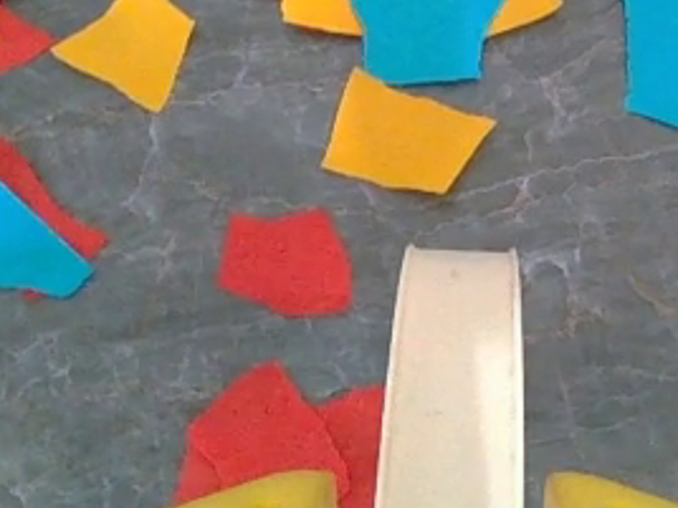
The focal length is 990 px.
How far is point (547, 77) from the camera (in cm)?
37.0
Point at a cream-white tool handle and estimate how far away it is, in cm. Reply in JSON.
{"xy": [451, 420], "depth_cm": 15.7}
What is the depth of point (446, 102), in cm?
36.5
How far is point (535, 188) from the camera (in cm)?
34.5
